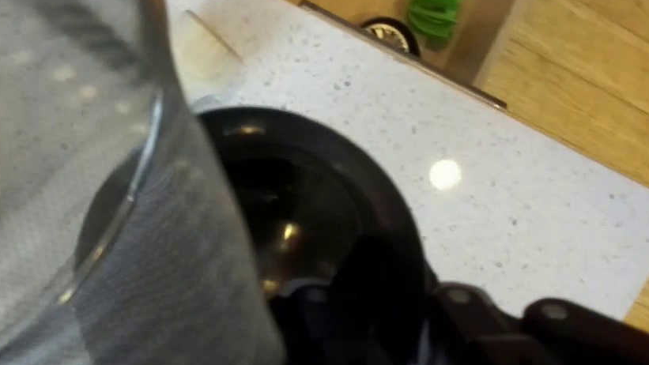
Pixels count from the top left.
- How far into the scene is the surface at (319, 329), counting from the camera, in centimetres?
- About 12 centimetres
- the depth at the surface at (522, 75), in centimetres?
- About 138 centimetres
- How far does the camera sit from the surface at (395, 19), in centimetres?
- About 65 centimetres
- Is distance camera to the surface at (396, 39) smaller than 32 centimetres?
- No
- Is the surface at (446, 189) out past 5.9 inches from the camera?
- Yes
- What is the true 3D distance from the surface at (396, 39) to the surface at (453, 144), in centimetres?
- About 30 centimetres
